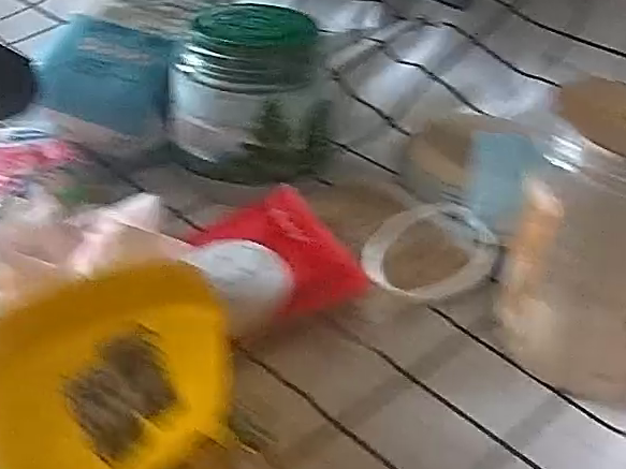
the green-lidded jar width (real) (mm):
74
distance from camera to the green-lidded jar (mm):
355
